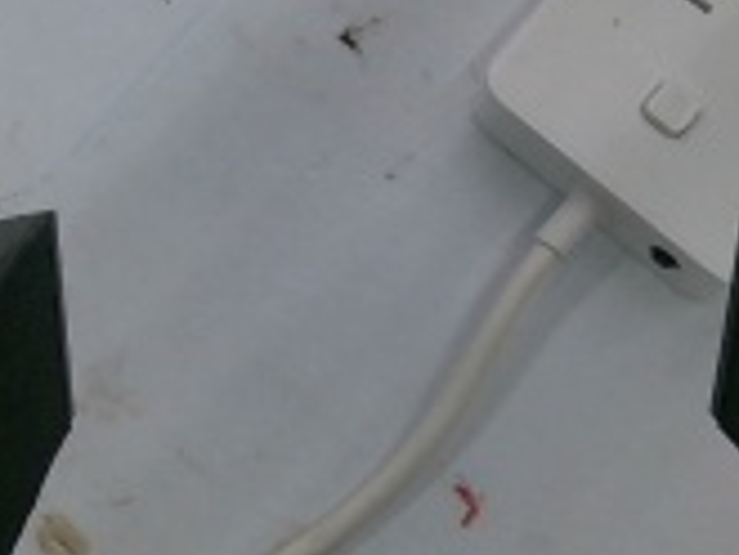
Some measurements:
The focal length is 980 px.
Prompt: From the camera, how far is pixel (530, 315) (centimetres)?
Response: 27.3 cm or so.

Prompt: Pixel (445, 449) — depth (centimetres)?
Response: 26.9 cm.

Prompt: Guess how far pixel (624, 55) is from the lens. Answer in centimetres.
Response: Roughly 25.3 cm from the viewpoint.

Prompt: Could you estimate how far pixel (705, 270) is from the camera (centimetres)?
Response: Pixel (705, 270) sits about 24.6 cm away.

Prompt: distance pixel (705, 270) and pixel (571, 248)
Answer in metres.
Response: They're about 0.034 m apart.

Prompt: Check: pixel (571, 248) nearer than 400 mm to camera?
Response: Yes

